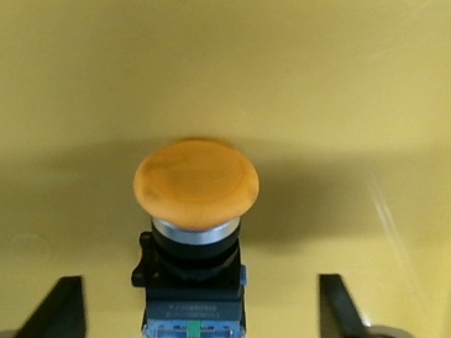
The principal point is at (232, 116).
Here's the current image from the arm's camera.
where's the yellow button relative to the fingertips? xyz in meters, axes x forward, y right, z up
Answer:
(-0.014, -0.001, 0.039)
